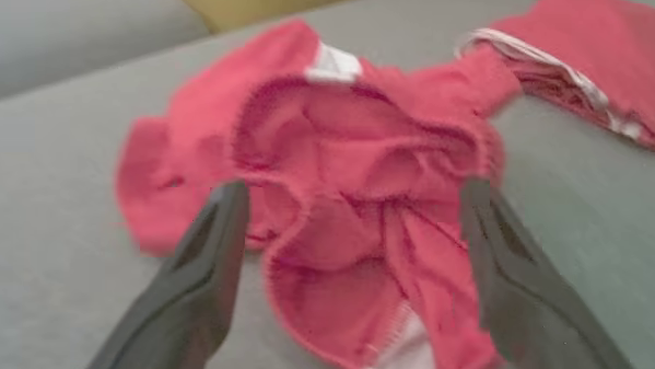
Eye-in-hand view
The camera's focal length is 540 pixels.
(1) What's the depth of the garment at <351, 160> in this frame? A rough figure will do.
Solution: 234 mm
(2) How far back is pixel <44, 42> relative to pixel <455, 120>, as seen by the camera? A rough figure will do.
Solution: 320 mm
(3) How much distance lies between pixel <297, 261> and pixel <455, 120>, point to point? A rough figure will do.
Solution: 87 mm
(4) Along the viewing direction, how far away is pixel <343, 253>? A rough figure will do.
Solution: 229 mm
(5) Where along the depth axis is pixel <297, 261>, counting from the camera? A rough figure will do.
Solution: 223 mm
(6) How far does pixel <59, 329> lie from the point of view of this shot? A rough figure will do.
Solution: 223 mm
